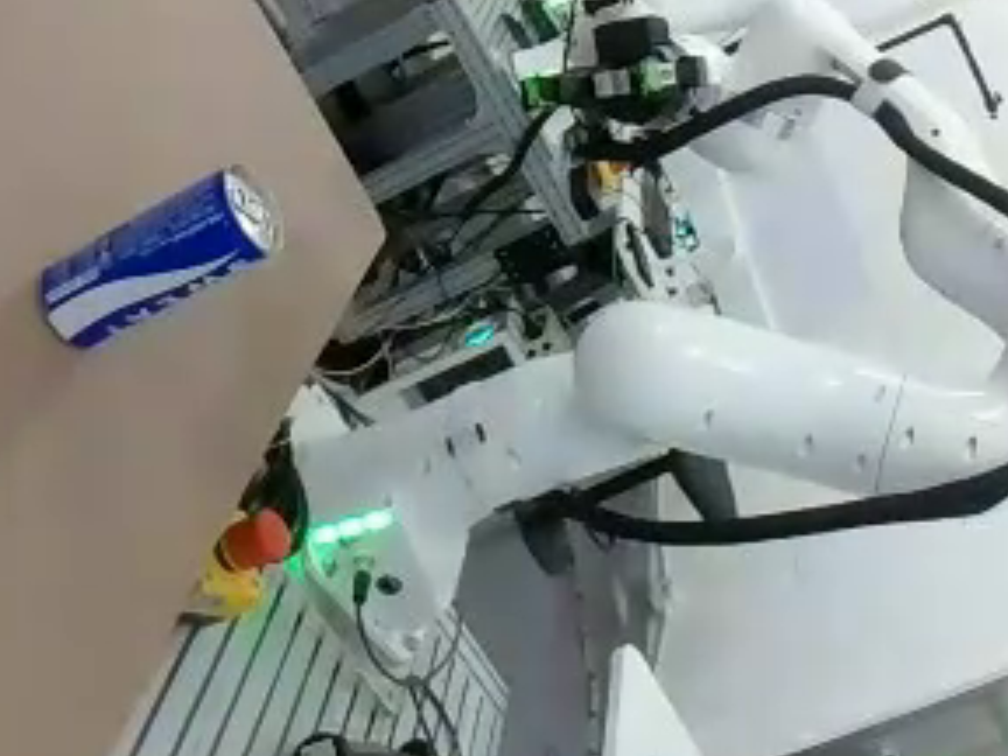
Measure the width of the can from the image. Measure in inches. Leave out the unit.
2.0
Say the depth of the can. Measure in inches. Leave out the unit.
25.3
